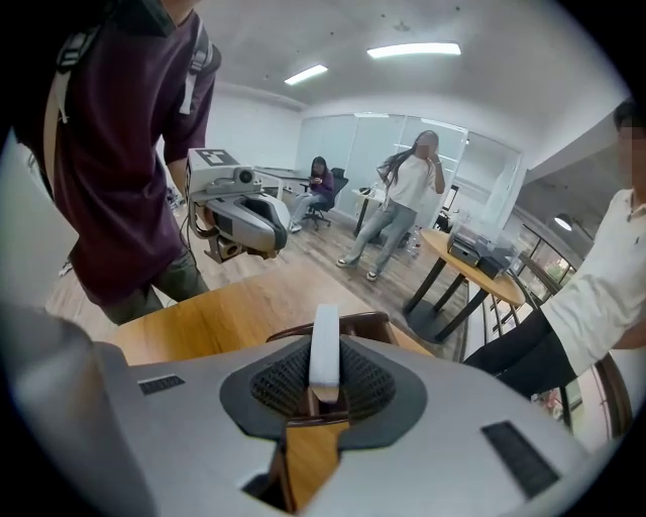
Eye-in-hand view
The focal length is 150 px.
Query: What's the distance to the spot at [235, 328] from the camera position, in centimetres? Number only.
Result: 24.4
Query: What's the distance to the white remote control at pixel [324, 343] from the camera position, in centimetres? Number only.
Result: 9.5
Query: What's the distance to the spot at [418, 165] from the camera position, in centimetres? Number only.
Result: 112.1
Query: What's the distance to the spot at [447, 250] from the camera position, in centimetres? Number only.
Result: 83.5
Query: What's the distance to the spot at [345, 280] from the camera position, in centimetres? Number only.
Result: 179.4
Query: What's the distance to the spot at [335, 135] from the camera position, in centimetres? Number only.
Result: 352.3
